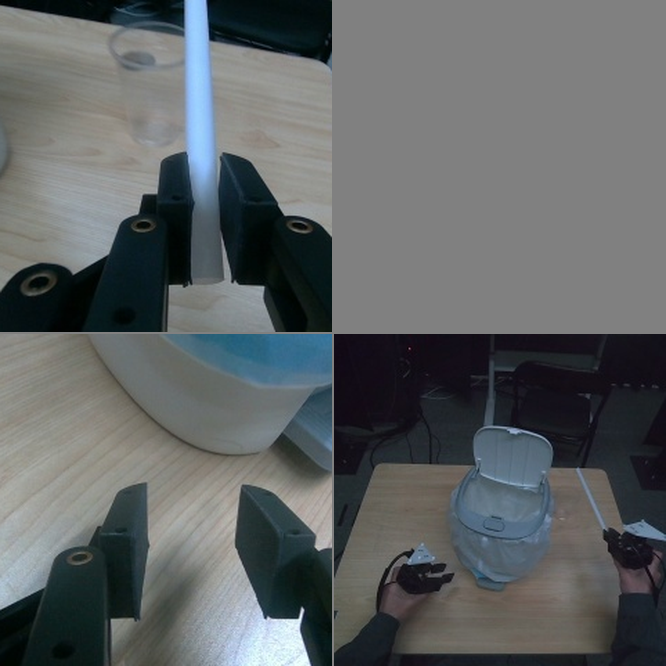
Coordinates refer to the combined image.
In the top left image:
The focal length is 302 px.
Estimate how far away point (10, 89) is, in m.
0.34
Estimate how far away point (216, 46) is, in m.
0.42
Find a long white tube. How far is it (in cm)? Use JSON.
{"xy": [199, 90], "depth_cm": 13.5}
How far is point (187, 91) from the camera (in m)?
0.14
